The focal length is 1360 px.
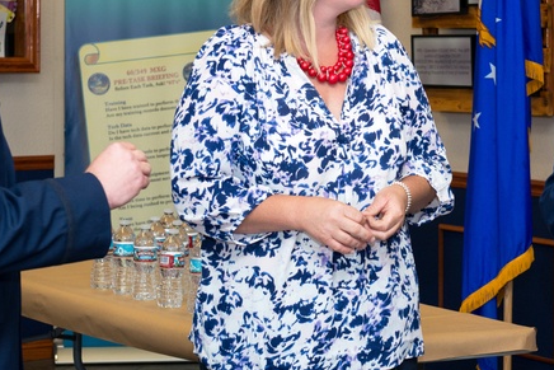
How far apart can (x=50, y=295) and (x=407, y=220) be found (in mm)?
1846

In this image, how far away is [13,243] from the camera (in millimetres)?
2005

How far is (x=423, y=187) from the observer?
269 cm

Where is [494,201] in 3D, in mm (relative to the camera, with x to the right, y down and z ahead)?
(760, 58, 4736)

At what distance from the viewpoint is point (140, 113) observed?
6.46 metres

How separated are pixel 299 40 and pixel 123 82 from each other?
397 centimetres

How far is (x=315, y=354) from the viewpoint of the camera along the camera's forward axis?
2509mm

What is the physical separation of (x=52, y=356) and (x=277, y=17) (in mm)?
4687

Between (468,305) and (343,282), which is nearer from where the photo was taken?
(343,282)

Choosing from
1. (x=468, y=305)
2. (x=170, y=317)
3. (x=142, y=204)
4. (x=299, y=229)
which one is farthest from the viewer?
(x=142, y=204)

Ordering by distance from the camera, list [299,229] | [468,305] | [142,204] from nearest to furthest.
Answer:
[299,229]
[468,305]
[142,204]

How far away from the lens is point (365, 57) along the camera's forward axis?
8.74 ft

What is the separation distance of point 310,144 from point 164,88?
160 inches

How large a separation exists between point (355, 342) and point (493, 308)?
2603 mm

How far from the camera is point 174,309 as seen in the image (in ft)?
12.6

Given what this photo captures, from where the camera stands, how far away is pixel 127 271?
163 inches

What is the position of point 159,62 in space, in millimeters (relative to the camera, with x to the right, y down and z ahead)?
(-560, -583, 6549)

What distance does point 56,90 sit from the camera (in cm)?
704

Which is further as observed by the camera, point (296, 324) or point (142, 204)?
point (142, 204)

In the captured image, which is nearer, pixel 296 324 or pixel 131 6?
pixel 296 324

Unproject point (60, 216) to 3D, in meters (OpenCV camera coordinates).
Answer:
(-0.32, 0.05, 2.06)

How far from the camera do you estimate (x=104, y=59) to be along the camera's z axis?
255 inches

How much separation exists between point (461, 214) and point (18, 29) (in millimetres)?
2468
